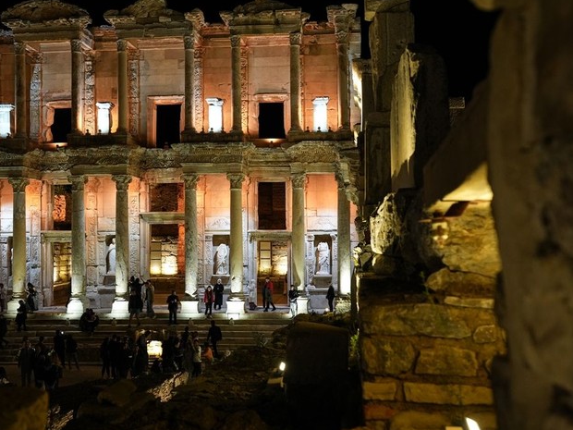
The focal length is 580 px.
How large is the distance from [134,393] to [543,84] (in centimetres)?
738

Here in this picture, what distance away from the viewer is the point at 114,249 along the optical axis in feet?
78.5

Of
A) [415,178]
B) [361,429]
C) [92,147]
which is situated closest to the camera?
[361,429]

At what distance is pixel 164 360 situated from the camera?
13378mm

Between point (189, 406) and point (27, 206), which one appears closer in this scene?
point (189, 406)

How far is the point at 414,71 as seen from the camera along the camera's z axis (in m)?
5.38

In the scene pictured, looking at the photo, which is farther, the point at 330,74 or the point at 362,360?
the point at 330,74

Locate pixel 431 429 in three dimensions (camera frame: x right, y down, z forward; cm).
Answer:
(103, 152, 408)

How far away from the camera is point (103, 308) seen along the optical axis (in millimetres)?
22996

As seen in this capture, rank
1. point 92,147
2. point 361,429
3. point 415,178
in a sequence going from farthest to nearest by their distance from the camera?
point 92,147 → point 415,178 → point 361,429

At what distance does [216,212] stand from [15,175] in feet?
26.3

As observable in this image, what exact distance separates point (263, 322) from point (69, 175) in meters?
9.70

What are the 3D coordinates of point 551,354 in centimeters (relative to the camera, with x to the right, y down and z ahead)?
(68, 36, 148)

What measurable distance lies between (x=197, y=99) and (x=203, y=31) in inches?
109

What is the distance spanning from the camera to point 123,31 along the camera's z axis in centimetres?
2173

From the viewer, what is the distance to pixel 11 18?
22089 millimetres

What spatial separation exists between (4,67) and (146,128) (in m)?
6.75

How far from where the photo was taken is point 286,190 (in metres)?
24.9

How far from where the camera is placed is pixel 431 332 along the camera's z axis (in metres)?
4.18

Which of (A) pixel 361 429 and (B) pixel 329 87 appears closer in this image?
(A) pixel 361 429

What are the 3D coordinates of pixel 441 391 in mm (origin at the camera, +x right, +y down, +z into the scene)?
(1131, 1290, 4208)

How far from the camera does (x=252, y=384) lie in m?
9.04

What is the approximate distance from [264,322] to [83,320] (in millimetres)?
5948
